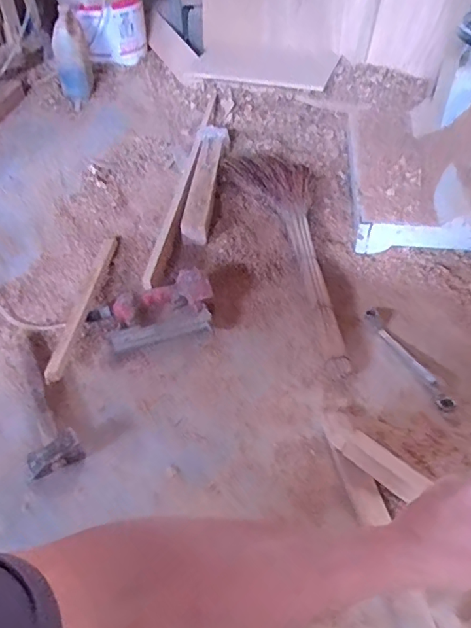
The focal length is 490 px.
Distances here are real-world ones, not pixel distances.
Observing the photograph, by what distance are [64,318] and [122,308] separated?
15.2 cm

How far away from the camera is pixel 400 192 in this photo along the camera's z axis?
3.851ft

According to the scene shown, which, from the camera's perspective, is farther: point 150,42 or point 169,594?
point 150,42

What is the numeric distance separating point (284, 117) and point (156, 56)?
689 mm

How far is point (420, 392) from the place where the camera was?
89.1cm

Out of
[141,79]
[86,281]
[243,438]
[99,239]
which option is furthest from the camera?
[141,79]

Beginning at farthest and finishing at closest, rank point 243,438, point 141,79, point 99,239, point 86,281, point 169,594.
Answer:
point 141,79, point 99,239, point 86,281, point 243,438, point 169,594

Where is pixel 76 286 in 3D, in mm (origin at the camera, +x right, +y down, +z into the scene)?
(-369, -64, 1144)

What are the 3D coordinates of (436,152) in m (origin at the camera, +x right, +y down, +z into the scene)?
(0.521, -0.419, 1.278)

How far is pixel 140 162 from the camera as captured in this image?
5.095 ft

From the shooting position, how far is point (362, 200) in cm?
115.6

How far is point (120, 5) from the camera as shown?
5.794 ft

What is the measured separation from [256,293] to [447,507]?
0.74 m

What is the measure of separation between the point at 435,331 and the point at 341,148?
2.304 ft

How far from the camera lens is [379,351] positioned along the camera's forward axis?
3.141ft

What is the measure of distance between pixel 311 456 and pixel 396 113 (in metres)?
1.14

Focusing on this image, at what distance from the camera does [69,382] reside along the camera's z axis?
0.93 metres

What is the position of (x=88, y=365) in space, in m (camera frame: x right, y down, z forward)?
(-0.288, 0.101, 0.967)

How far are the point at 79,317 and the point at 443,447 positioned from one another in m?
0.73

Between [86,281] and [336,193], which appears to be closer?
[86,281]

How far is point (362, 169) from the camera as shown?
1269mm

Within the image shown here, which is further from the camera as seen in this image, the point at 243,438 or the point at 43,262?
the point at 43,262

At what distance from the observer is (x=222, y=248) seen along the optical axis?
1.21m
